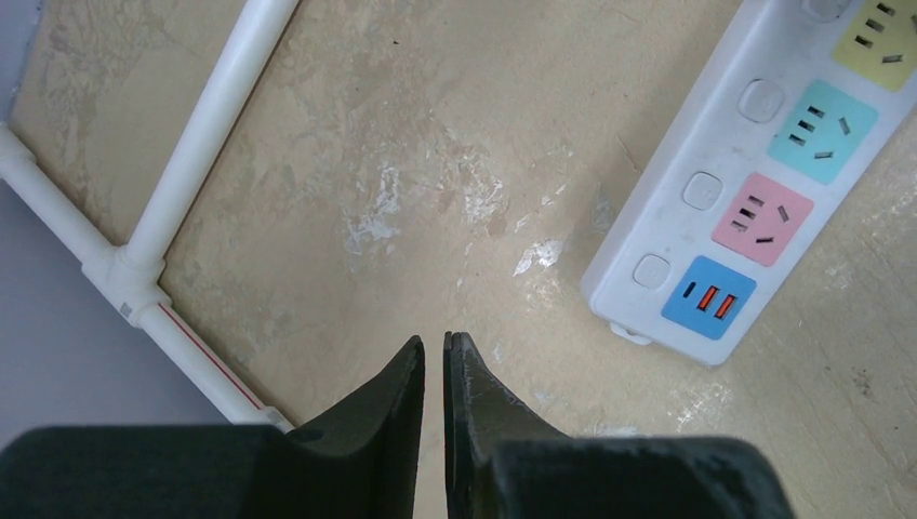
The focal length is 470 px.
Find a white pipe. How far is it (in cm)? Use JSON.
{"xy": [240, 78], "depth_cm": 30.8}
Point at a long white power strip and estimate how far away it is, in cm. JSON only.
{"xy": [800, 100], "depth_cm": 19.7}
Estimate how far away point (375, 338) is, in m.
0.328
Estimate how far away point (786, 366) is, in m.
0.246
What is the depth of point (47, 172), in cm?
41.7
